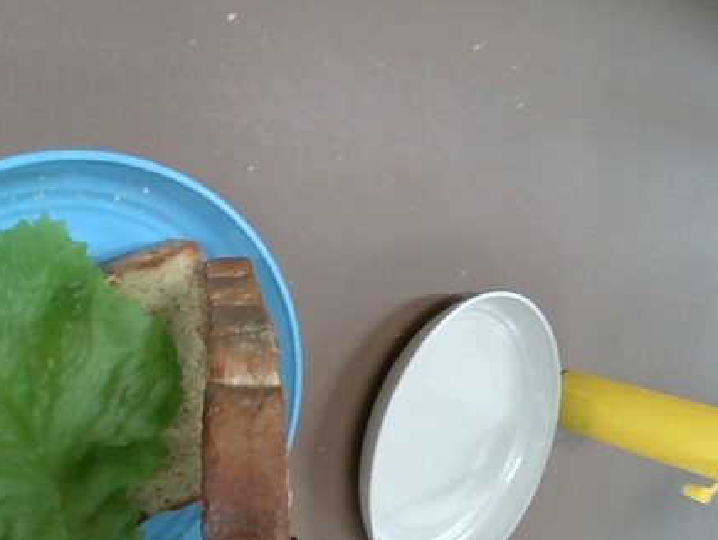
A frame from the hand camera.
[request] How much more remote from the camera is the spot at (676, 333) than the bottom bread slice at (174, 308)? Use metres.
[reply] 0.477 m
[request] I want to know how far the spot at (473, 275) is from the camera. Use metres.
[reply] 0.444 m
[request] I'd like to know which is nearer the camera: the spot at (142, 379) or the spot at (185, 520).
[reply] the spot at (142, 379)
[request] The bottom bread slice at (174, 308) and the spot at (473, 275): distance? Use metres.
[reply] 0.241 m
[request] Tell me which of the spot at (438, 24) and the spot at (601, 231) sits nearer to the lens.
[reply] the spot at (438, 24)
[request] Tell me the distance from the viewpoint to the spot at (463, 259). Use metres.
[reply] 0.433 m
[request] What's the length of the vector from the spot at (142, 379) to the spot at (463, 259)? Use metres.
[reply] 0.248 m
[request] Distance, the spot at (601, 231) to the spot at (438, 24)? Use metres.
[reply] 0.263 m
